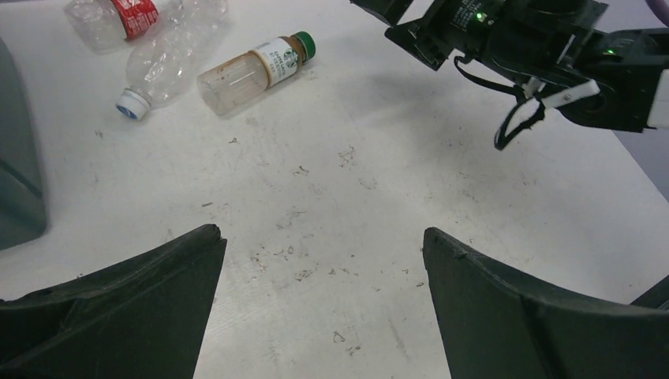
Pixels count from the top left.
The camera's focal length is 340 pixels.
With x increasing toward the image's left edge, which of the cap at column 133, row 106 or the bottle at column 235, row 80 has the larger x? the cap
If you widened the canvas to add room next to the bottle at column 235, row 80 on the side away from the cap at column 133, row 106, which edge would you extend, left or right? right
